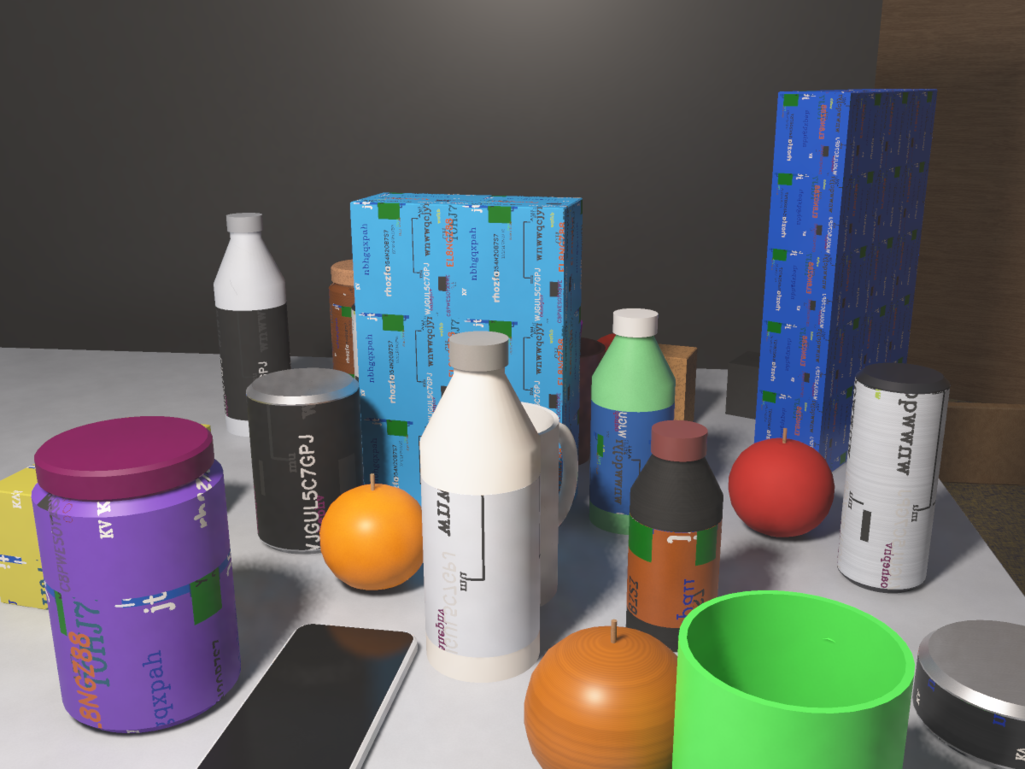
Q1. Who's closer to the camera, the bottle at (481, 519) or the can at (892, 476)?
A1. the bottle

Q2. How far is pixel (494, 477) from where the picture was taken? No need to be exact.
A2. 50cm

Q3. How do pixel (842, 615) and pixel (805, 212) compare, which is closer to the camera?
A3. pixel (842, 615)

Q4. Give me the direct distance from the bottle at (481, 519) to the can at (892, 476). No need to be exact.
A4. 26cm

